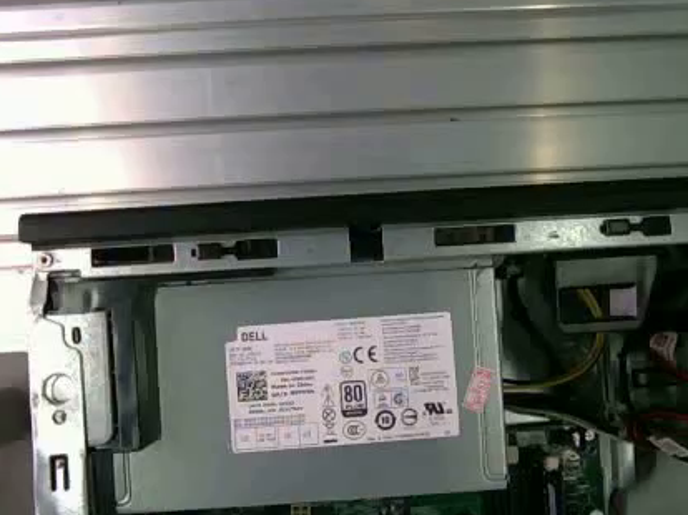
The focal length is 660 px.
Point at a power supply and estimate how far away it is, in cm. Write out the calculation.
Position in the image: (331, 389)
Opposite edges: (159, 395), (497, 373)
Apparent size = sqrt((497 - 159)^2 + (395 - 373)^2) = 339 px
Actual size: about 11.5 cm
Distance from the camera = focal length * actual size / apparent size = 660 * 11.5 / 339 = 22.4 cm
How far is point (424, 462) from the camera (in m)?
0.224
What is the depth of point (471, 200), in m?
0.217
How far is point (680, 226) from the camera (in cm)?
21.9
